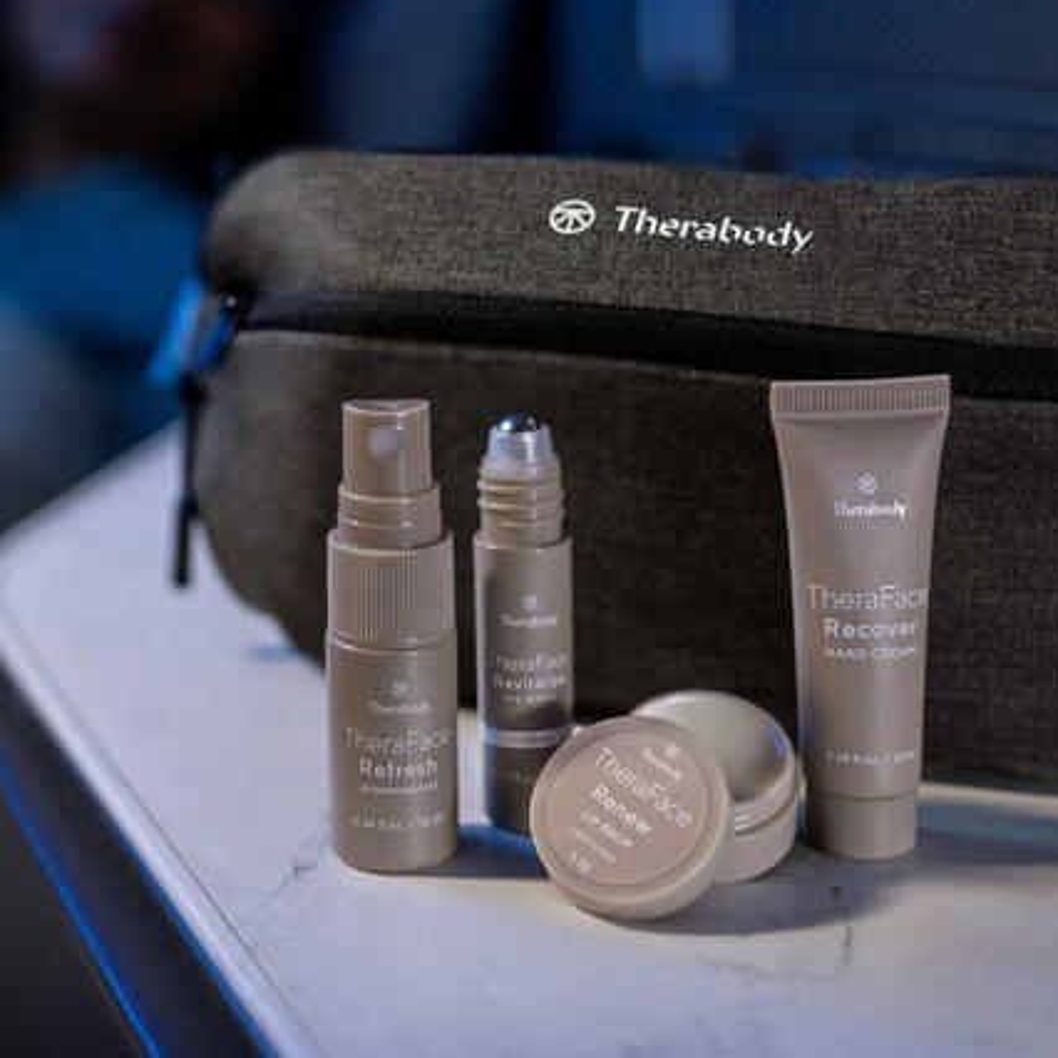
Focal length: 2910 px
1. How far does the camera sit from the roller bottle in mm? Digits only.
512
2. Is the small round jar at (632, 818) set back farther from the camera than point (311, 505)?
No
3. From the viewpoint of this shot, is the cosmetic tube at (863, 599) under 400 millimetres away?
No
4. how far away is the spray nozzle at (388, 475) from the camera in this shot
Report lengths in mm. Digits only.
503
